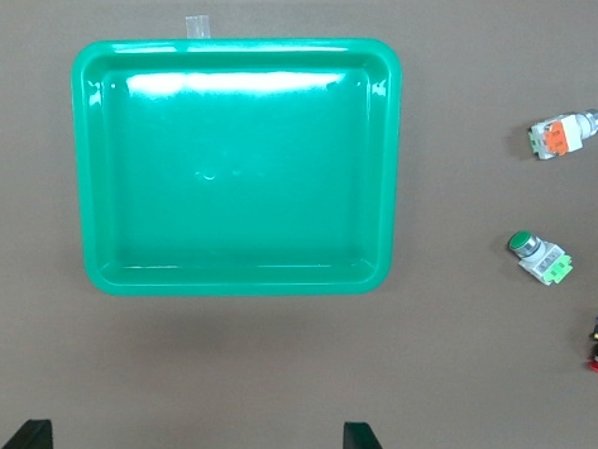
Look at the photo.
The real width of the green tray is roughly 33.1 cm.
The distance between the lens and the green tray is 53.4 cm.
